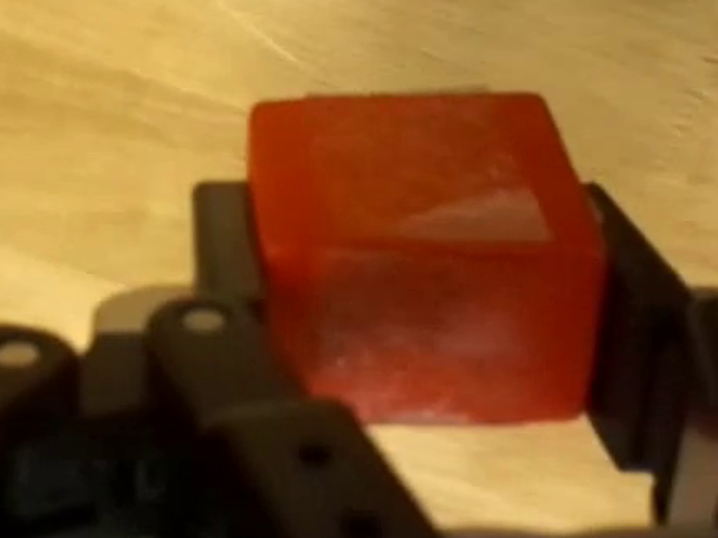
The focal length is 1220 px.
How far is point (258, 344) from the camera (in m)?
0.12
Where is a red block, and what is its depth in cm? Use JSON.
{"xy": [424, 256], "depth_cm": 13.7}
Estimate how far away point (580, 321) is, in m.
0.14
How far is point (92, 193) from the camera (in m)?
0.37
